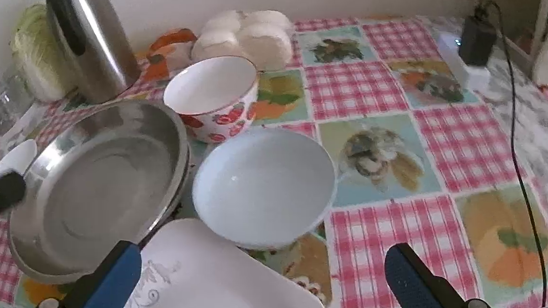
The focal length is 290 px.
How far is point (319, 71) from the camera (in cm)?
40.8
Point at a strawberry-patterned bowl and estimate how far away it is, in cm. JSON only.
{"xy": [213, 95], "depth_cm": 38.1}
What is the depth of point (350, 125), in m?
0.33
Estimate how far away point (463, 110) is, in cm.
31.1
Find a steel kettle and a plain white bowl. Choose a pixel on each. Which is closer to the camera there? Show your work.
Steel kettle: at (83, 22), depth ≈ 37.4 cm
Plain white bowl: at (267, 185), depth ≈ 26.1 cm
Compare the depths: 26.1 < 37.4
Answer: plain white bowl
